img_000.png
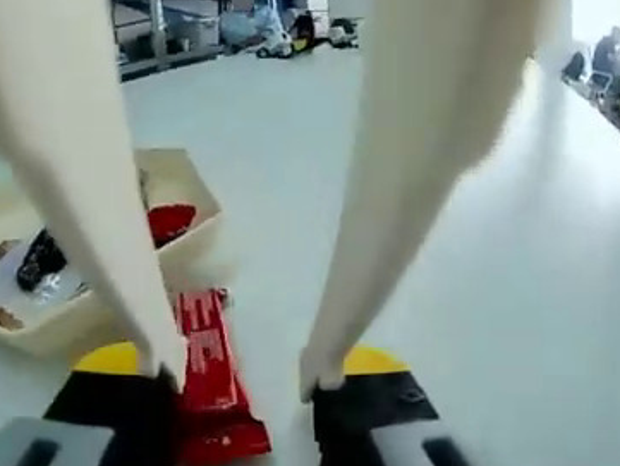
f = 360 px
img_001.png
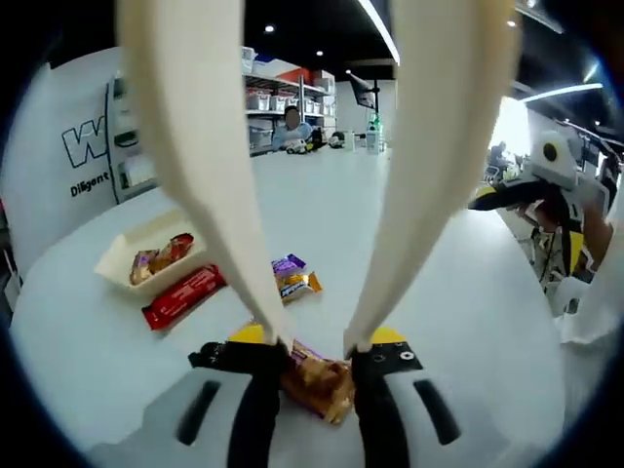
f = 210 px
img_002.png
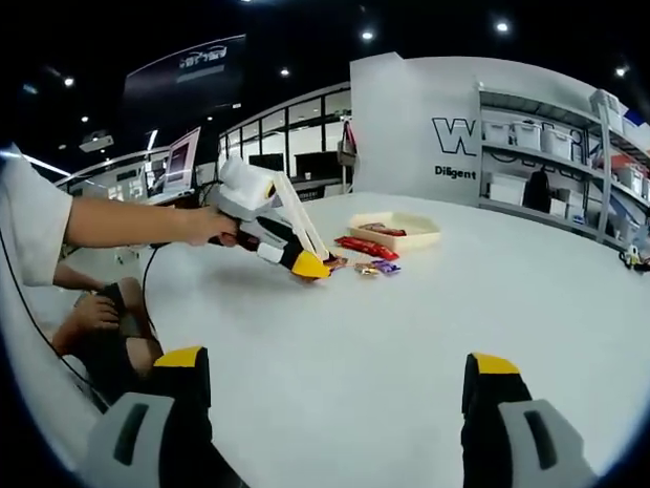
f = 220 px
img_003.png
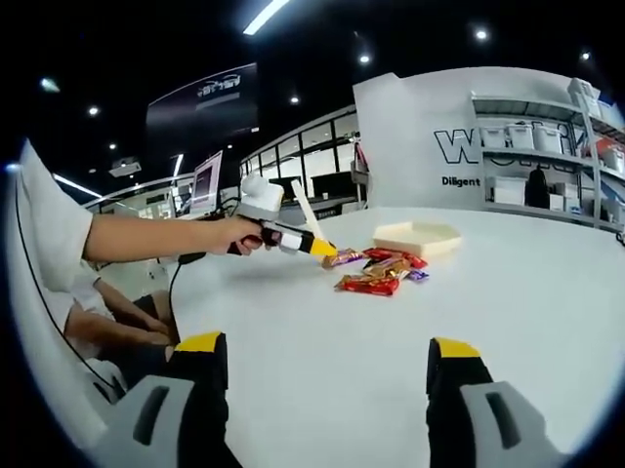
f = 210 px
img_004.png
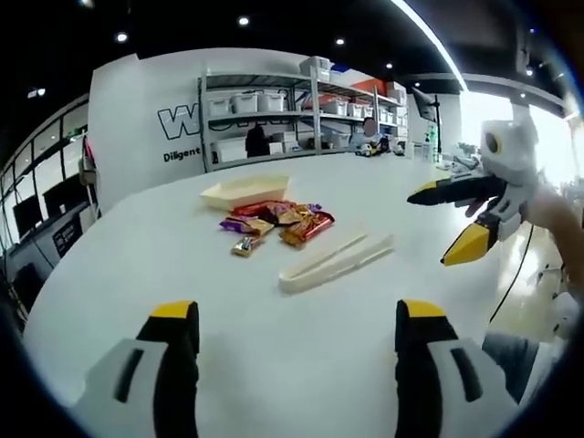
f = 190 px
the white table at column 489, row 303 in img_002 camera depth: 22 centimetres
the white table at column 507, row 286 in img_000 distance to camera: 18 centimetres
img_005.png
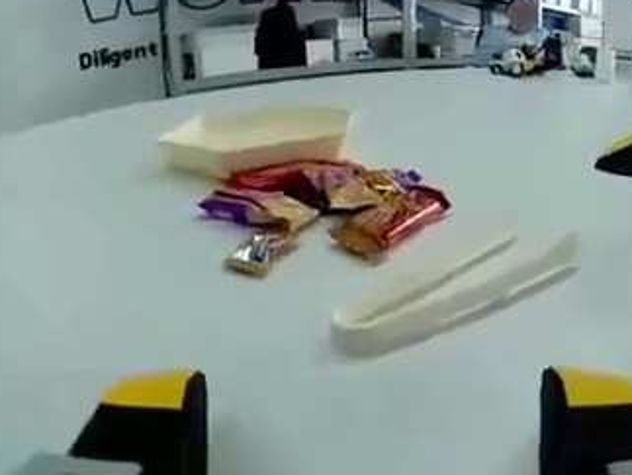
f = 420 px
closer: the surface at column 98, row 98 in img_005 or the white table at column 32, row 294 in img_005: The white table at column 32, row 294 in img_005
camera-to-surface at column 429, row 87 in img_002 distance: 201 centimetres
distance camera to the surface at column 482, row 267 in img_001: 18 centimetres
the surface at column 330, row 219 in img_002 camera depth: 66 centimetres
